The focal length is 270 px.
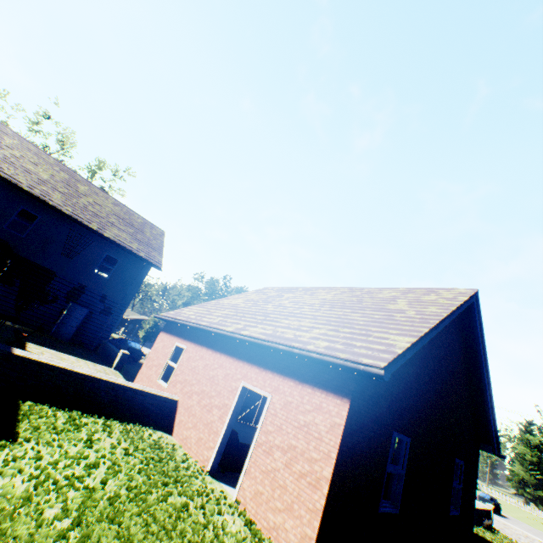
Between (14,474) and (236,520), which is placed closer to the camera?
(14,474)

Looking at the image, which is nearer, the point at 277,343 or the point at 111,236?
the point at 277,343

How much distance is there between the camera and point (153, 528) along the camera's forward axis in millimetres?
3820

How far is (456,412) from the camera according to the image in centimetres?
923

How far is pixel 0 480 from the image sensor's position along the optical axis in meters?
3.60

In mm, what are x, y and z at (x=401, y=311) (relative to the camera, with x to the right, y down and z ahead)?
(3841, 1189, 8008)

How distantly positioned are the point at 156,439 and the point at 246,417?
9.71 metres

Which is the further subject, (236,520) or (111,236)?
(111,236)

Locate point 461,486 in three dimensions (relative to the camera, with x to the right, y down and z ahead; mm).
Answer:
(6539, 7383, 9320)

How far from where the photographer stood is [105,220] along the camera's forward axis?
19.9m

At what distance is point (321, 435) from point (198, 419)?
164 inches

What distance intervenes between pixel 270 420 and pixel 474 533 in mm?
12884

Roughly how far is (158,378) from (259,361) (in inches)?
218

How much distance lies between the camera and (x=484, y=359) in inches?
388

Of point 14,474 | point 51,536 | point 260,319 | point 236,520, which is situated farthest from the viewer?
point 260,319

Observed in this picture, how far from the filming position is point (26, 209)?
16.1m

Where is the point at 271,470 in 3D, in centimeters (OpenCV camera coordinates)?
(1, 404, 552)

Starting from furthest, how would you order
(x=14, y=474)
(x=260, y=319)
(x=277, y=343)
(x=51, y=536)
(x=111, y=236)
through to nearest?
(x=111, y=236), (x=260, y=319), (x=277, y=343), (x=14, y=474), (x=51, y=536)

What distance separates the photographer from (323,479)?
4.78m

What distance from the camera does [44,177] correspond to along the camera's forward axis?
59.6 ft

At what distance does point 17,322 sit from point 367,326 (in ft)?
63.1

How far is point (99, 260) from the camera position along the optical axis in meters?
18.4

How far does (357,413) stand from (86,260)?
1910cm
